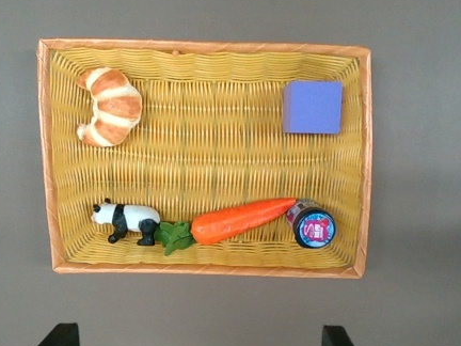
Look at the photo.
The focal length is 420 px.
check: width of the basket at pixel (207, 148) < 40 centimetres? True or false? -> true
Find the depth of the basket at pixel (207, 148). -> 22.0 inches or so.
